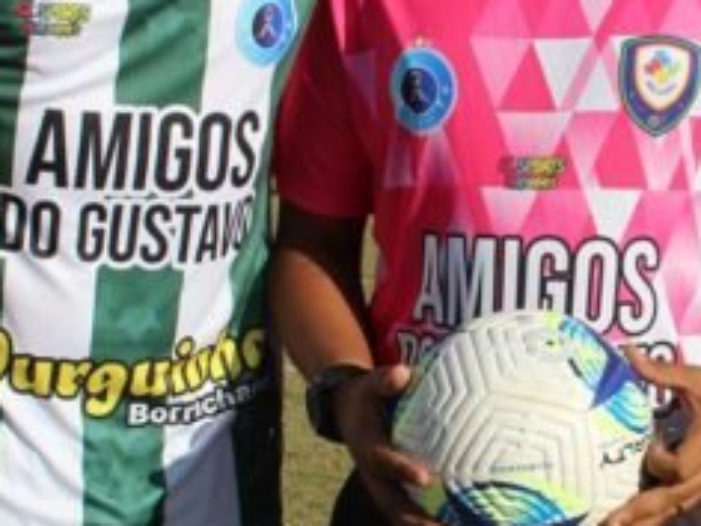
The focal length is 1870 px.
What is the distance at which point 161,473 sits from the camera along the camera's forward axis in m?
2.95

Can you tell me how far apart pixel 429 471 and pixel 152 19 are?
0.86m

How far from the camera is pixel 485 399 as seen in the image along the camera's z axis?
239 cm

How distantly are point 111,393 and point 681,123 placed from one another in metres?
0.97

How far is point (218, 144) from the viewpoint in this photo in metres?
2.88

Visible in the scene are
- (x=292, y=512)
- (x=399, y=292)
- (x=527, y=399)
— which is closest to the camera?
(x=527, y=399)

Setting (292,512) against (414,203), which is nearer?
(414,203)

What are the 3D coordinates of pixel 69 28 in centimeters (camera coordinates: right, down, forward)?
(-41, -34, 282)

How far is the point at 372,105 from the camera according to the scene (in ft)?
9.32

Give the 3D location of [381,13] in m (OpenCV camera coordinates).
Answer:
(0.05, -0.38, 2.85)

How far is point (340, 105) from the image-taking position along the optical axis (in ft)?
9.57

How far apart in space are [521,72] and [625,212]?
255 mm

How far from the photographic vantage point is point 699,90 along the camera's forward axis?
2687 mm

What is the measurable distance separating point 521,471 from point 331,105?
0.81 metres

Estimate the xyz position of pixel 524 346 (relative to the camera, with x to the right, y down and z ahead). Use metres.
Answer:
(0.23, 0.11, 2.42)

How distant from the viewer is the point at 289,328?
9.60 feet

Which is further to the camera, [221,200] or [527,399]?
[221,200]

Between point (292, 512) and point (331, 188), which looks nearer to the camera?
point (331, 188)

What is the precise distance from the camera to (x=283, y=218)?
3018 millimetres

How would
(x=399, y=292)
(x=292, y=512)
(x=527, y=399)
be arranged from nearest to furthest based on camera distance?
(x=527, y=399) → (x=399, y=292) → (x=292, y=512)

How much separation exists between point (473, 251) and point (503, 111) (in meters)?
0.21

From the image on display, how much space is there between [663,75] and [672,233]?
23 cm

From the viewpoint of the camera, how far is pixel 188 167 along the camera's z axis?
2866 mm
